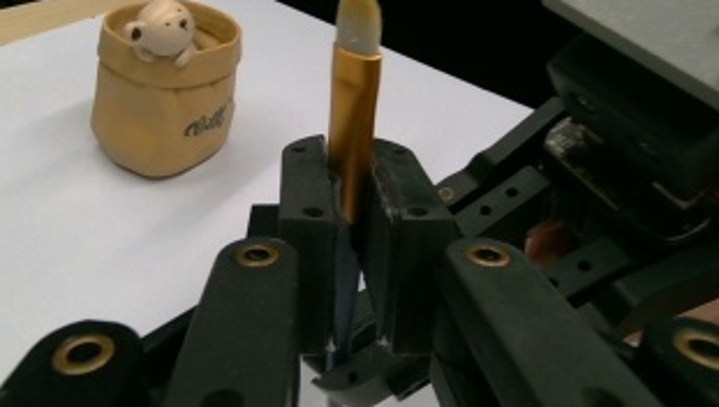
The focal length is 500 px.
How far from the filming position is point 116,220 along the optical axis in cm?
24.7

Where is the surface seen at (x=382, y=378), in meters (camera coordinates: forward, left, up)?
(0.142, -0.006, -0.048)

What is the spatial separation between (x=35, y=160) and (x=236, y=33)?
0.438ft

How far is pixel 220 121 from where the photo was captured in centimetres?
28.7

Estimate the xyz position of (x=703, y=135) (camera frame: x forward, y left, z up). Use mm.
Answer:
(118, -76, 15)

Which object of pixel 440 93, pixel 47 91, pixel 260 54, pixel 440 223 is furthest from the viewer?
pixel 440 93

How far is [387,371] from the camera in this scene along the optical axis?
141mm

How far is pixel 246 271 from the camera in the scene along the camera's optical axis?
0.072m

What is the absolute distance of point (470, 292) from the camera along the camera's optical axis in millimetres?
71

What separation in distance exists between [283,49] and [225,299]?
41.3cm

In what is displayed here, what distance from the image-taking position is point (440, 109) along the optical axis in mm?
435

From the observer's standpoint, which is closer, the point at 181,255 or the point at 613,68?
the point at 613,68

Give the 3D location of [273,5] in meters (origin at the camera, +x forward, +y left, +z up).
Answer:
(0.520, 0.092, 0.212)

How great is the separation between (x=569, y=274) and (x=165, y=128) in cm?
20.2

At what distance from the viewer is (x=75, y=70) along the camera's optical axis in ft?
1.096

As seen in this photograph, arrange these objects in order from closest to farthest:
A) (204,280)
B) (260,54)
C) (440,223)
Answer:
(440,223)
(204,280)
(260,54)

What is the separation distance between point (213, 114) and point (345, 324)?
180 mm

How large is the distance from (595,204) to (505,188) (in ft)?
0.084

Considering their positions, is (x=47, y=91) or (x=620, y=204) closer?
(x=620, y=204)

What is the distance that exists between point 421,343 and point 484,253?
22 mm

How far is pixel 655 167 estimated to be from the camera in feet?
0.446

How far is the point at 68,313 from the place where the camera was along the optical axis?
0.203 metres

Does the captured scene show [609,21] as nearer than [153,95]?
Yes
